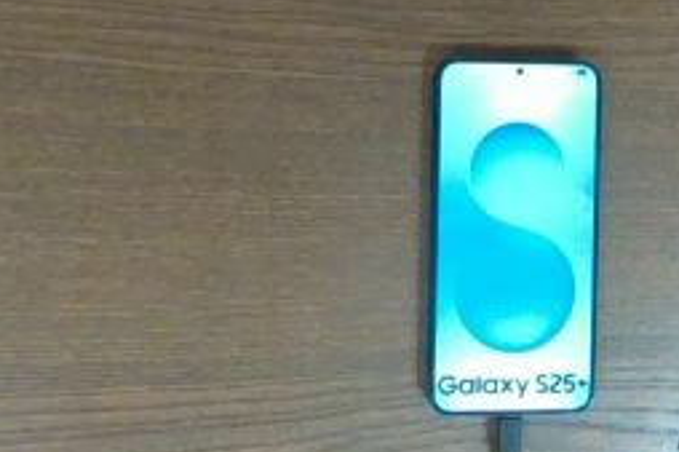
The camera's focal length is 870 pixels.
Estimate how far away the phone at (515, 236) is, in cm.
38.9
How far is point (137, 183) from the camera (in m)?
0.380
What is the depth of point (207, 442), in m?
0.382
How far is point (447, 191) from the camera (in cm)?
38.7
